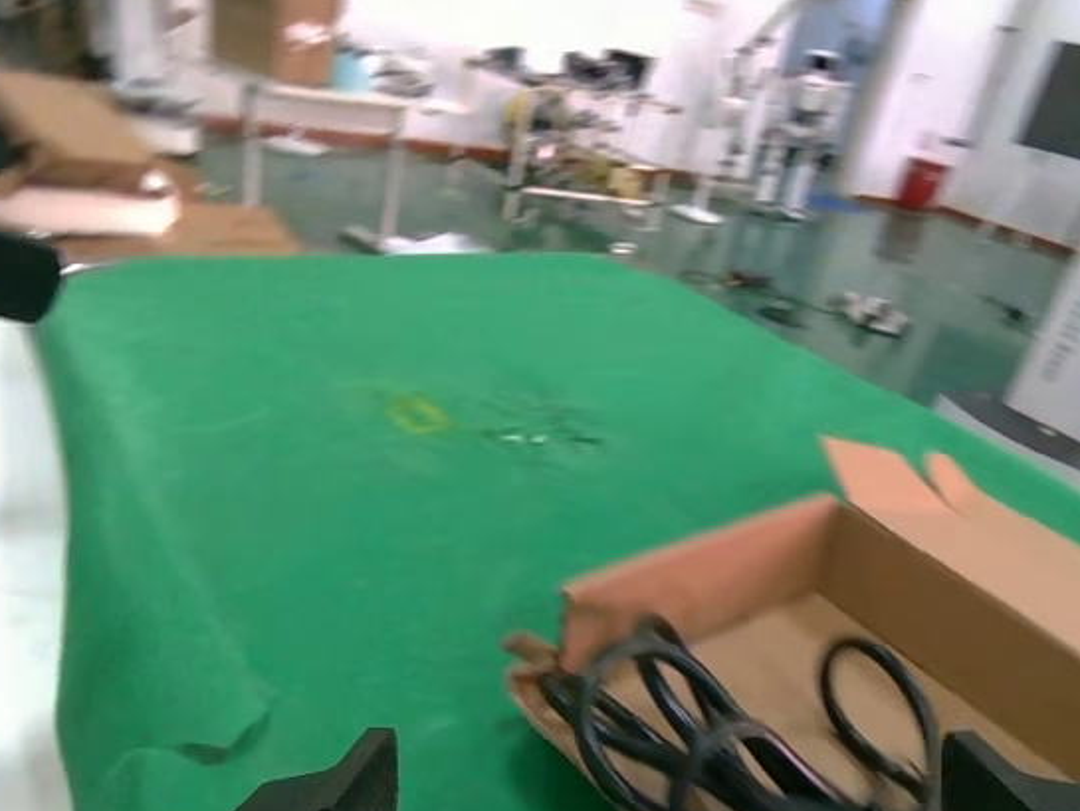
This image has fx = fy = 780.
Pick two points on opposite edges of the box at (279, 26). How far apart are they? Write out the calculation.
Physical size ~ 50.2 cm
Opposite edges: (210, 15), (333, 36)
Size in the image = sqrt((333 - 210)**2 + (36 - 15)**2) = 125 px
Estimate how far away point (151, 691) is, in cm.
24.1
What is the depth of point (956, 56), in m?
6.420
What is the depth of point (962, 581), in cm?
35.5
